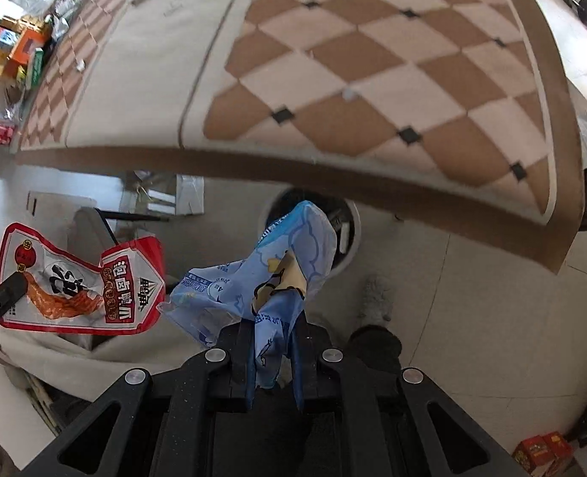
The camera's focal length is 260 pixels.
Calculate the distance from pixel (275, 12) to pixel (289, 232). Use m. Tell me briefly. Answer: Taking depth into account, pixel (275, 12) and pixel (289, 232) are 0.193 m apart.
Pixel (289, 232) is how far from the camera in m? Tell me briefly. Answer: Pixel (289, 232) appears at a camera distance of 0.109 m.
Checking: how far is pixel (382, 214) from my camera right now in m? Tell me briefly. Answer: The z-distance from the camera to pixel (382, 214) is 0.839 m.
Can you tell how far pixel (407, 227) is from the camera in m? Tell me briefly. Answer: The camera sees pixel (407, 227) at a depth of 0.816 m.
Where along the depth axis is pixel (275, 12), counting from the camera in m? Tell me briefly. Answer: Pixel (275, 12) sits 0.159 m from the camera.
